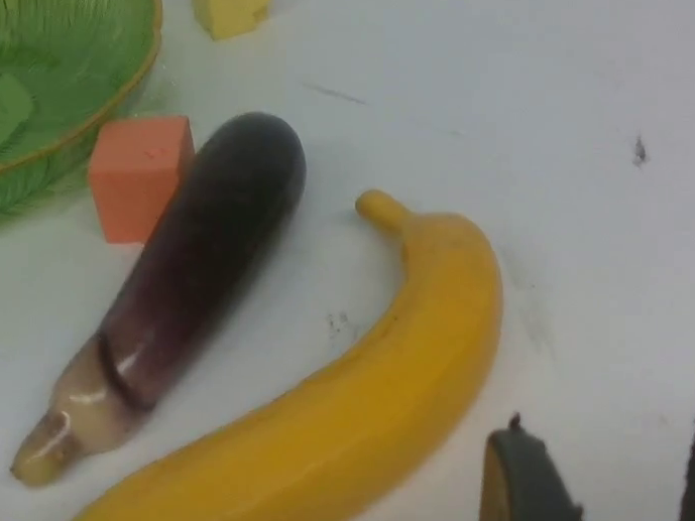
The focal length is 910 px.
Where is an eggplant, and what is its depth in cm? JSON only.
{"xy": [235, 200], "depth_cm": 32.2}
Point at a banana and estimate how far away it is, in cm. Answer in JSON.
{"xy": [222, 507], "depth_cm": 23.4}
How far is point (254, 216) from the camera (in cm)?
32.1
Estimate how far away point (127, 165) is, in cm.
35.0
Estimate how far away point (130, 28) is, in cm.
44.3
